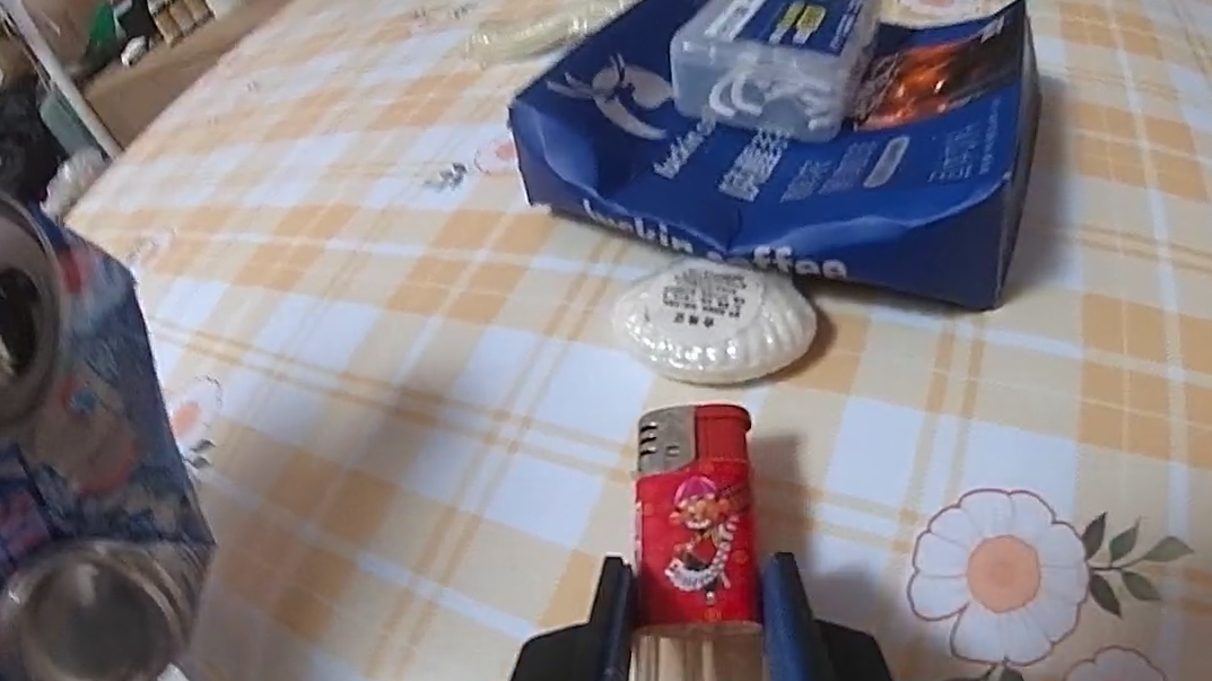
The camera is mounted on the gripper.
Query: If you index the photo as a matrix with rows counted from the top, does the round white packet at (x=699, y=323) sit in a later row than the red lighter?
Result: no
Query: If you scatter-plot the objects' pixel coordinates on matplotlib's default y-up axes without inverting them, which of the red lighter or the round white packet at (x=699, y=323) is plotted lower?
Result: the round white packet
